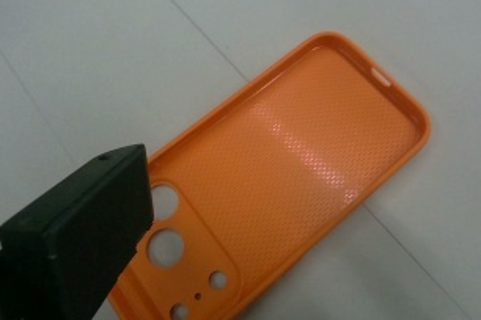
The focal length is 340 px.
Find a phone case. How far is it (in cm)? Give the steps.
Pixel: (283, 179)
Opposite edges: (190, 127), (305, 252)
Apparent span = √((305 − 190)² + (252 − 127)²) = 170 px
Real span ≈ 7.6 cm
Distance = focal length × real span / apparent span = 340 × 7.6 / 170 = 15.2 cm
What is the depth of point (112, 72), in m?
0.181
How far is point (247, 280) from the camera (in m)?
0.143
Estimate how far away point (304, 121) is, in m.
0.164
